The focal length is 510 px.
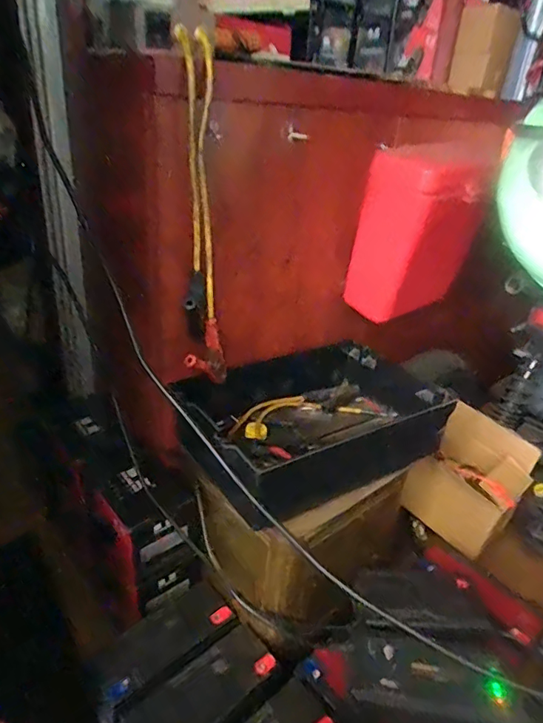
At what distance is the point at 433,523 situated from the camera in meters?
0.85

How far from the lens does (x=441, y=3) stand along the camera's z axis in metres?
0.96

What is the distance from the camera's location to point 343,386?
82.6 centimetres

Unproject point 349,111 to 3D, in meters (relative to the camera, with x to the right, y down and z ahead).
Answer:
(0.103, -0.331, 0.669)

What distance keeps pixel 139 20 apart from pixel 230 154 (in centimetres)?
14.8

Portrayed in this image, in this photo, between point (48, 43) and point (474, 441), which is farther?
point (474, 441)

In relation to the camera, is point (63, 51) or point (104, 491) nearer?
point (63, 51)

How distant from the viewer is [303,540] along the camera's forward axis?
565 millimetres

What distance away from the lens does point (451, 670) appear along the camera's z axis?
1.792ft

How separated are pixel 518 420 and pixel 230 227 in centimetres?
65.8

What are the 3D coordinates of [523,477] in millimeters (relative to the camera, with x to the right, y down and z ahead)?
(406, 188, 814)

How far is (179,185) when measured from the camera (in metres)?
0.56

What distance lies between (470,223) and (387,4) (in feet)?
1.66

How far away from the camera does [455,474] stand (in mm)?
848

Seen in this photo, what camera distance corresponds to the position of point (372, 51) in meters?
0.97

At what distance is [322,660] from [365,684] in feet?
0.25

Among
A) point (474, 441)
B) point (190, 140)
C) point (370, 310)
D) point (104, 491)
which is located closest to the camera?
point (190, 140)

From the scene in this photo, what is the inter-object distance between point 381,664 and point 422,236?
0.52m

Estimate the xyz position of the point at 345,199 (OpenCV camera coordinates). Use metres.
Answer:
(0.104, -0.225, 0.704)

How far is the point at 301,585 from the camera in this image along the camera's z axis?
23.23 inches

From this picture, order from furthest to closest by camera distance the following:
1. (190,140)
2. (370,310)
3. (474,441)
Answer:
(474,441)
(370,310)
(190,140)

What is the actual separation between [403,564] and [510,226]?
1.532 ft
